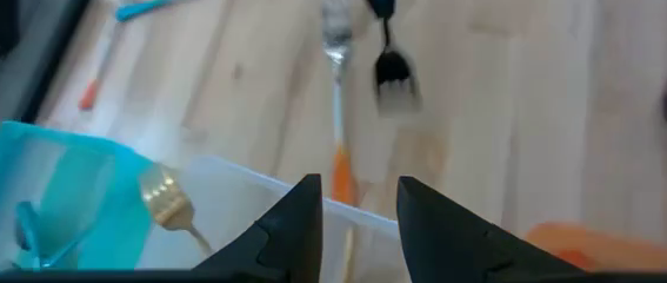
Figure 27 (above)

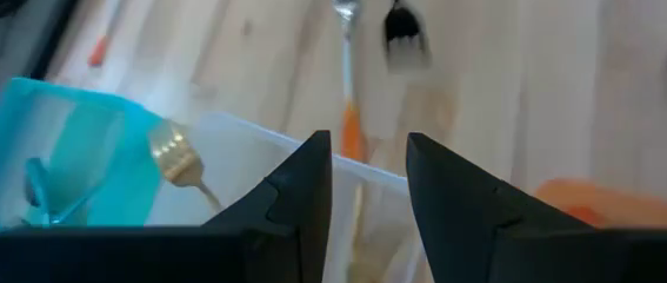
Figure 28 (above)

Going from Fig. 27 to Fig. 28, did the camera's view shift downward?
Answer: yes
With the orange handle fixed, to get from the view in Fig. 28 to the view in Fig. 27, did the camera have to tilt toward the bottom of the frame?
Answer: no
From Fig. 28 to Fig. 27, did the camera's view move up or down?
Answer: up
